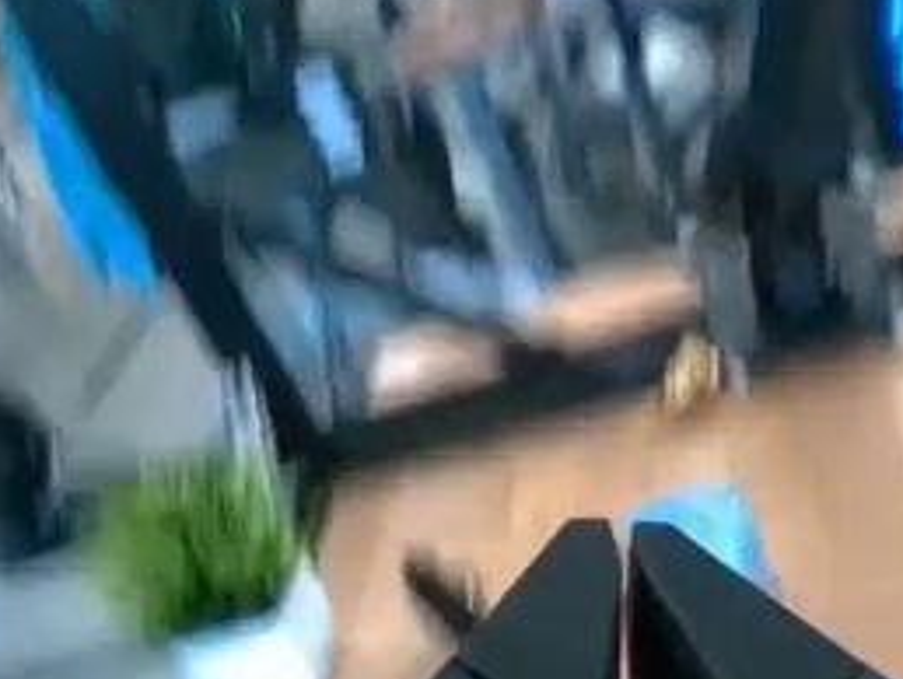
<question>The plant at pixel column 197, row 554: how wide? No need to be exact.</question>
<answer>98 mm</answer>
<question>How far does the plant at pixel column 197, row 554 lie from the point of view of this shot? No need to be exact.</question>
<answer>573 mm</answer>
